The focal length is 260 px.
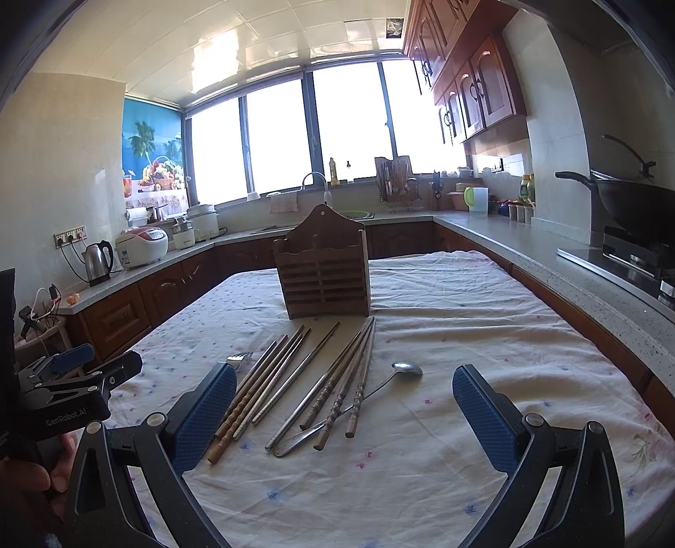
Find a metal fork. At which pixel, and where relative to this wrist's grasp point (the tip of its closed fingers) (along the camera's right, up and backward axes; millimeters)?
(238, 359), offset (-141, -58, -193)

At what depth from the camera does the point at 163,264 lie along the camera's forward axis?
44.69 inches

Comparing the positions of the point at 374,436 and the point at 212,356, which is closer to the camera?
the point at 374,436

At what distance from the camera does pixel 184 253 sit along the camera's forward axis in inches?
51.79

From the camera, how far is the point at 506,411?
68mm

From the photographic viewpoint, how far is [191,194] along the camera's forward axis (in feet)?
7.13

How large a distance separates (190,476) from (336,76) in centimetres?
259.3

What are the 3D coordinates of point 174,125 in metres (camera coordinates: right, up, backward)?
(-1.666, 1.617, -1.774)

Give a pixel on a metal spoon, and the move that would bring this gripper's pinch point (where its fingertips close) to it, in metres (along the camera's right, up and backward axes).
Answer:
[406, 369], offset (0.068, -0.051, -0.140)

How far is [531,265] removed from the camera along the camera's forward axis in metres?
0.42

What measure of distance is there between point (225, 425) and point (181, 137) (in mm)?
2845

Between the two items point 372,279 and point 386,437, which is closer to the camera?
point 386,437

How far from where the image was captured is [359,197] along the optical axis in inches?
74.42

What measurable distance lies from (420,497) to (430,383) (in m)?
0.13

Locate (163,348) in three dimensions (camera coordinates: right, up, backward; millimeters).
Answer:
(-314, -104, -370)

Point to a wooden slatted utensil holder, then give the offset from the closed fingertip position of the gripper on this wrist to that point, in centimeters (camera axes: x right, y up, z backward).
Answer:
(325, 278), offset (-2.9, 5.3, -28.2)

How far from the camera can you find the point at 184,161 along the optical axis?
2043 millimetres

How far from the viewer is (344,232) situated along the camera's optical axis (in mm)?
439

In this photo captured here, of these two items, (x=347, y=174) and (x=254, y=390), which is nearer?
(x=254, y=390)

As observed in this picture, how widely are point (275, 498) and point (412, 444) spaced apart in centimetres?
11.7
